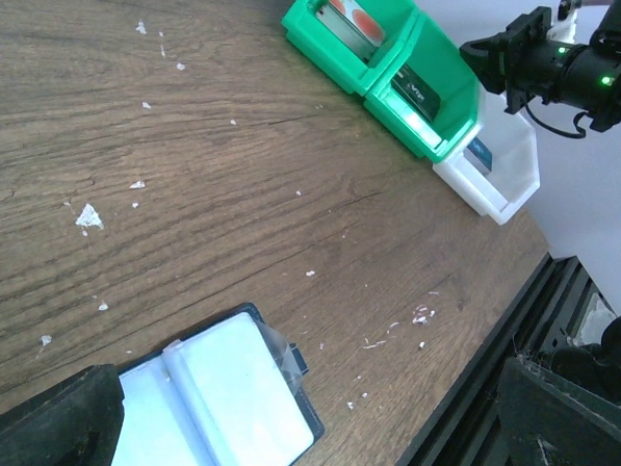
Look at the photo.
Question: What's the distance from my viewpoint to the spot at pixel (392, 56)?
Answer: 44.6 centimeters

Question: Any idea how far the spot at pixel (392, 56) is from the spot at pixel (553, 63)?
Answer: 16.4 centimeters

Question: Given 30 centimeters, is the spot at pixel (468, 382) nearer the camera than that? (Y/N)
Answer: N

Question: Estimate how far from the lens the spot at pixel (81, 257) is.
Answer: 24.1 centimeters

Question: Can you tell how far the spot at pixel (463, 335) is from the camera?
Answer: 41.9 centimeters

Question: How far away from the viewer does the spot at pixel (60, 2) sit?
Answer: 31.5 centimeters

